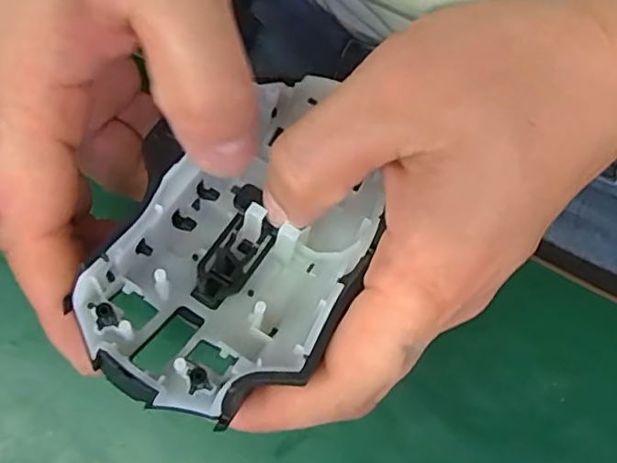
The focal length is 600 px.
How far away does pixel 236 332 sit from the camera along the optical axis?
18.8 cm

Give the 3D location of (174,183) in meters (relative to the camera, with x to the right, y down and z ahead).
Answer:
(-0.040, -0.015, 0.183)

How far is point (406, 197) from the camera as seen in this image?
0.164 m

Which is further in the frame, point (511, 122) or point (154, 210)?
point (154, 210)

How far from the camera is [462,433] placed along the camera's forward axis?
230 mm

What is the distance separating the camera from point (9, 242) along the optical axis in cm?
16.9

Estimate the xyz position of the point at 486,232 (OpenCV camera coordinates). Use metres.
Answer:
(0.047, 0.000, 0.159)

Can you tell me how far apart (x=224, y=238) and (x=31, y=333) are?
9.8 cm

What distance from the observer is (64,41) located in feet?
0.523

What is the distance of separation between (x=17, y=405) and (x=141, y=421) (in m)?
0.049

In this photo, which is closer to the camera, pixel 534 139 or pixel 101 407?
pixel 534 139

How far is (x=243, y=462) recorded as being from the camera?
9.02 inches

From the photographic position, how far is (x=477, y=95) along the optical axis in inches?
6.16

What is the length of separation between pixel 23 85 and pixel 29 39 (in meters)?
0.012

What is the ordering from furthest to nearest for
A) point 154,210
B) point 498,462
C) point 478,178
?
point 498,462 → point 154,210 → point 478,178

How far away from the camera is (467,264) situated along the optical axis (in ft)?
0.520

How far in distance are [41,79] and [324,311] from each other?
98 mm

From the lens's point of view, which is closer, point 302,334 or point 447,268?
point 447,268

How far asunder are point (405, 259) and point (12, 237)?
108 mm

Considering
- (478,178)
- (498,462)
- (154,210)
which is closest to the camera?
(478,178)

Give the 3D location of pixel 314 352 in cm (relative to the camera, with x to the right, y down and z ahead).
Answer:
(0.2, 3.3, 16.6)

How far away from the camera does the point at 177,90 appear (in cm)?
16.2

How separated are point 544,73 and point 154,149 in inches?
4.48
